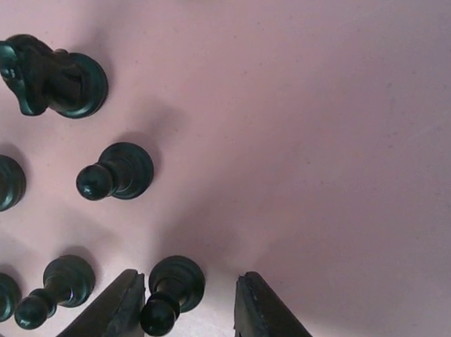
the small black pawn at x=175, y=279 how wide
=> Close to 1.3 cm.
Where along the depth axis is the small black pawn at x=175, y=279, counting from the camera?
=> 9.6 cm or so.
